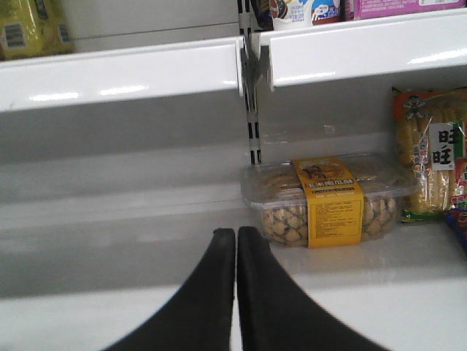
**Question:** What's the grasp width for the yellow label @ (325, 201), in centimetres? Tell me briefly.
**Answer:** Measured across, the yellow label @ (325, 201) comes to 7.3cm.

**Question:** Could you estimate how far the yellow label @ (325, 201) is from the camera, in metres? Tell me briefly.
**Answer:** The yellow label @ (325, 201) lies at roughly 0.471m from the camera.

